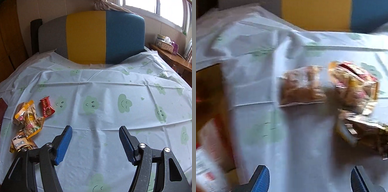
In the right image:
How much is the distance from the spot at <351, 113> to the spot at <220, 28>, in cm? 48.1 centimetres
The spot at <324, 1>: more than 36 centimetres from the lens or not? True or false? true
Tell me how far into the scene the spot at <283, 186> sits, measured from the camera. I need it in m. 0.190 metres
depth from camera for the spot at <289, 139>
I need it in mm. 238 millimetres
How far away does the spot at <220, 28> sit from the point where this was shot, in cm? 50.9 centimetres
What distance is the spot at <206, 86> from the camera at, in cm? 31.5 centimetres
